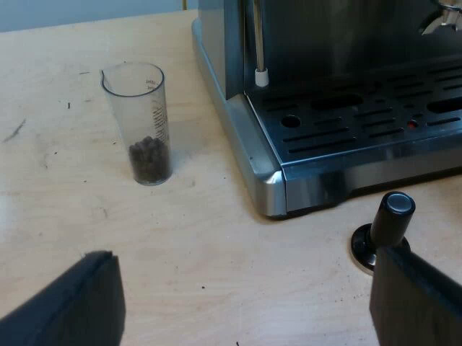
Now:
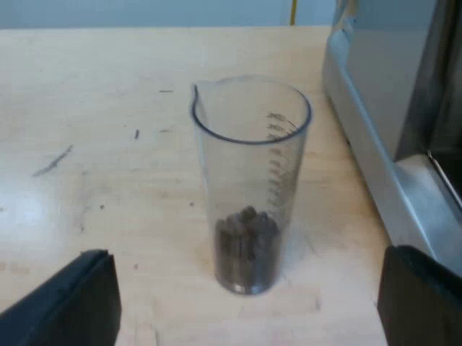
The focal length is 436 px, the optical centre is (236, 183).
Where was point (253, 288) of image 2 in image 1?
[157, 181]
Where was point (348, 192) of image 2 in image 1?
[211, 124]
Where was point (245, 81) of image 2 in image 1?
[129, 64]
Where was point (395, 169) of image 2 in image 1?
[228, 105]
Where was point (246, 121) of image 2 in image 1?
[134, 85]
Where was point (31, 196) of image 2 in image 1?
[6, 153]
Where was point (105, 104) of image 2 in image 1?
[41, 88]
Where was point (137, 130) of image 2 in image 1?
[68, 102]
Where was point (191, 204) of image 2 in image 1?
[114, 143]
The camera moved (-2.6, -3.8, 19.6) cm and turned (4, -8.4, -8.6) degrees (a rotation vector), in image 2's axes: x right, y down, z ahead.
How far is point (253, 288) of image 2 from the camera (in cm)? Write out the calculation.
In image 1: (157, 181)
Lens distortion: small
Without the rotation = (157, 181) rotated by (-4, 8.4, 8.6) degrees = (220, 204)
Disparity in y = 204 - 288 = -84 px
Pixels from centre = 204 - 183 = 21 px
Depth = (focal length * move down - pixels from centre * move ahead) / disparity = (436 * (-3.8) - 21 * 19.6) / (-84) = (-1656.8 - 411.6) / (-84) = -2068.4 / (-84) = 24.6 cm
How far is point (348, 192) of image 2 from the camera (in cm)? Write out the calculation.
In image 1: (211, 124)
Lens distortion: small
Without the rotation = (211, 124) rotated by (-4, 8.4, 8.6) degrees = (282, 156)
Disparity in x = 282 - 348 = -66 px
Pixels from centre = 282 - 236 = 46 px
Depth = (focal length * move right - pixels from centre * move ahead) / disparity = (436 * (-2.6) - 46 * 19.6) / (-66) = (-1133.6 - 901.6) / (-66) = -2035.2 / (-66) = 30.8 cm
